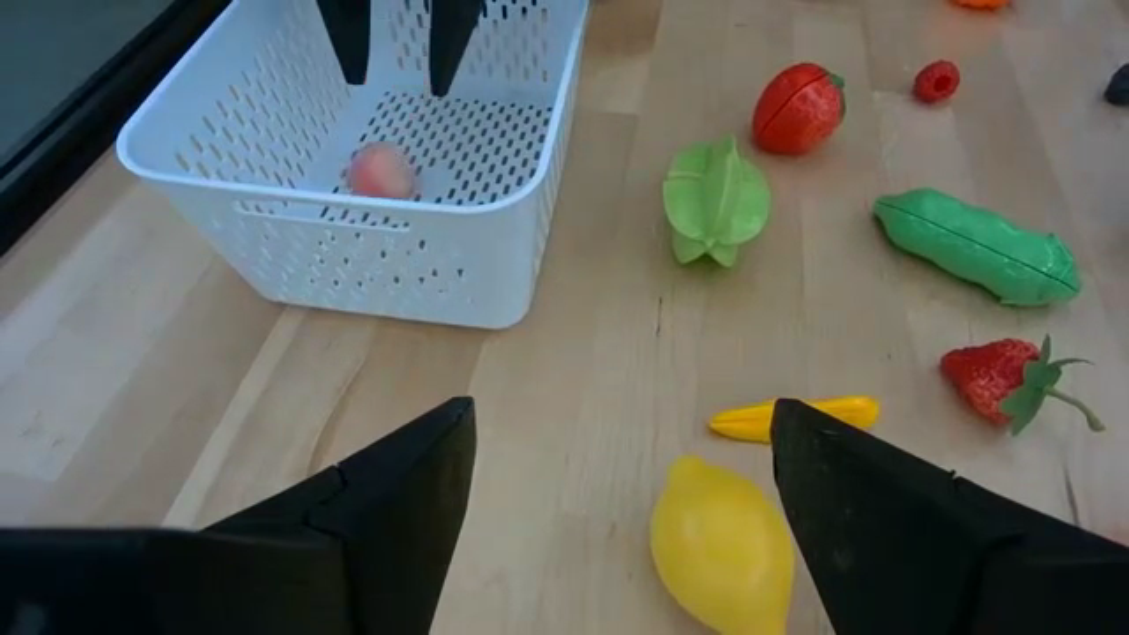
Operator: If the robot picked up the green star-shaped fruit near (717, 201), which horizontal direction would it need to carry it to reach the green pod?
Robot: right
Operator: Tell me: is the yellow lemon closer to or farther from the camera than the green star-shaped fruit near (717, 201)?
Robot: closer
Operator: Is the green star-shaped fruit near (717, 201) too wide to fit in a gripper that opens to 10 centimetres? (Y/N)
Robot: N.
Operator: If the robot picked up the strawberry near (997, 381), which horizontal direction would it need to carry it to reach the yellow lemon?
Robot: left
Operator: Quick one: is the green pod farther from the lens than the yellow lemon, or closer?
Robot: farther
Operator: On the screen, which way vertically is the yellow lemon from the green pod? Up or down?
Robot: down
Operator: With respect to the picture, does the strawberry near (997, 381) head down or up to reach the green pod?
Robot: up
